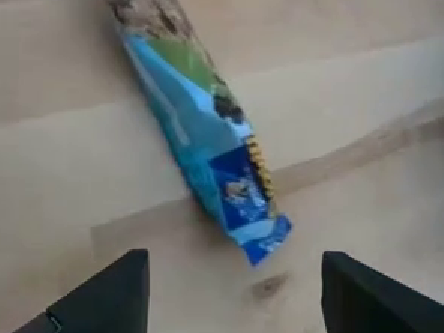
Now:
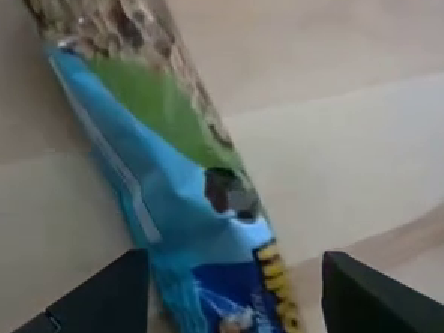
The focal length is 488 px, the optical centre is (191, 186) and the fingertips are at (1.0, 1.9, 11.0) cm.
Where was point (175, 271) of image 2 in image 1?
[198, 164]
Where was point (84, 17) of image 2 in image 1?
[145, 18]
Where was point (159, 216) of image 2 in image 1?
[189, 129]
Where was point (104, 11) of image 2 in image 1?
[155, 15]
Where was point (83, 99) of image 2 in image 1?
[144, 61]
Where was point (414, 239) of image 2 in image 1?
[346, 160]
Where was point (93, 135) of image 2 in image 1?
[149, 83]
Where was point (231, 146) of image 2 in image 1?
[226, 85]
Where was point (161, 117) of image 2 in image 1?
[188, 68]
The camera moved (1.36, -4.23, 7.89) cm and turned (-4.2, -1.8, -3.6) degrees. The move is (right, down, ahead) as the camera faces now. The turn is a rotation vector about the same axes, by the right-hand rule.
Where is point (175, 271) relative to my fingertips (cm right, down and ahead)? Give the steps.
Match in image 1: (198, 164)
Lens distortion: small
With the camera's turn undone = (198, 164) rotated by (4.2, 1.8, 3.6) degrees = (216, 129)
Disparity in y = 129 - 271 = -142 px
Pixels from centre = 129 - 186 = -57 px
Depth = (focal length * move down - pixels from centre * move ahead) / disparity = (488 * (-4.23) - (-57) * 7.89) / (-142) = (-2064.24 - (-449.73)) / (-142) = -1614.51 / (-142) = 11.4 cm
Right of the camera = (x - centre x) * depth / focal length = (175 - 191) * 11.4 / 488 = -0.4 cm
Down from the camera = (y - centre y) * depth / focal length = (271 - 186) * 11.4 / 488 = 2.0 cm
Offset = (right, down, depth) - fingertips = (-0.4, 2.0, 11.4) - (1.0, 1.9, 11.0) = (-1.4, 0.1, 0.4) cm
Would the fingertips close on that exact spot? yes
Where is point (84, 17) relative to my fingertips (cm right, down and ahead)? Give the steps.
Match in image 1: (145, 18)
Lens distortion: small
With the camera's turn undone = (145, 18) rotated by (4.2, 1.8, 3.6) degrees = (171, -25)
Disparity in x = 171 - 84 = 87 px
Pixels from centre = 171 - 191 = -20 px
Depth = (focal length * move right - pixels from centre * move ahead) / disparity = (488 * 1.36 - (-20) * 7.89) / 87 = (663.68 - (-157.8)) / 87 = 821.48 / 87 = 9.4 cm
Right of the camera = (x - centre x) * depth / focal length = (84 - 191) * 9.4 / 488 = -2.1 cm
Down from the camera = (y - centre y) * depth / focal length = (17 - 186) * 9.4 / 488 = -3.3 cm
Offset = (right, down, depth) - fingertips = (-2.1, -3.3, 9.4) - (1.0, 1.9, 11.0) = (-3.1, -5.2, -1.6) cm
Would the fingertips close on that exact spot? no
